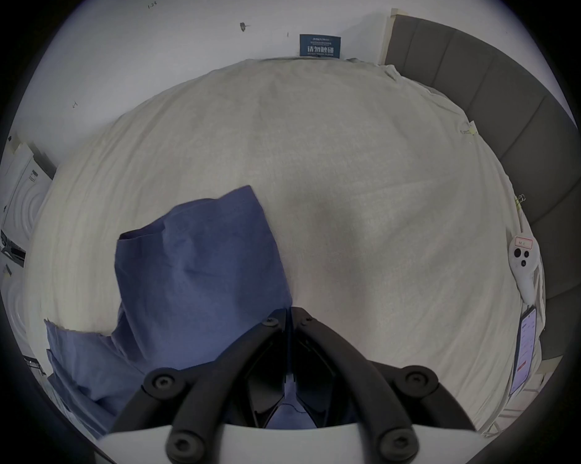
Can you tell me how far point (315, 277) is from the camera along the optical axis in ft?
0.452

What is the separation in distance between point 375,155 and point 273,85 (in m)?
0.282

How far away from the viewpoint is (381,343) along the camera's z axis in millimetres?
114

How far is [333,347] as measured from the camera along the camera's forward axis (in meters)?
0.064

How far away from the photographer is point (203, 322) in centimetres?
12.8

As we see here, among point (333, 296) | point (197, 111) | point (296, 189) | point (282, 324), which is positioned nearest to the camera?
point (282, 324)

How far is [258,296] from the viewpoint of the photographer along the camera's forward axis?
13.3 cm

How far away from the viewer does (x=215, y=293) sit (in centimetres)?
13.4

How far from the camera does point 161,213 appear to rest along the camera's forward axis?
0.167m

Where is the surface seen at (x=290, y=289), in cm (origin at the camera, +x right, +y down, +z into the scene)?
(0.0, 4.6, 13.5)

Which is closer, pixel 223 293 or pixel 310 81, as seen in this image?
pixel 223 293

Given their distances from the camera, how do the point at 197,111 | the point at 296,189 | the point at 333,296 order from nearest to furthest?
the point at 333,296 → the point at 296,189 → the point at 197,111

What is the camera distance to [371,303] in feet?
0.417

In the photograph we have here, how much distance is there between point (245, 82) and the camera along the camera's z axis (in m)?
0.318

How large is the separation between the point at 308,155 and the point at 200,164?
0.437 feet

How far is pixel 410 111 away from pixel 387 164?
20.2 cm

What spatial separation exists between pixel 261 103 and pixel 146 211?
9.76 inches

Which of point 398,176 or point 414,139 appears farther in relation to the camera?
point 414,139

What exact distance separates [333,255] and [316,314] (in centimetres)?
5.1

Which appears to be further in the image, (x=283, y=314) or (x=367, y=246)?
(x=367, y=246)

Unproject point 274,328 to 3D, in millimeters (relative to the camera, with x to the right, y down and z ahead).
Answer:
(-8, 50, 82)

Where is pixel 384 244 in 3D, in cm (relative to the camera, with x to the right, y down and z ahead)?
(8.5, 1.1, 14.4)

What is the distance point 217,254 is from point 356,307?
0.125 meters
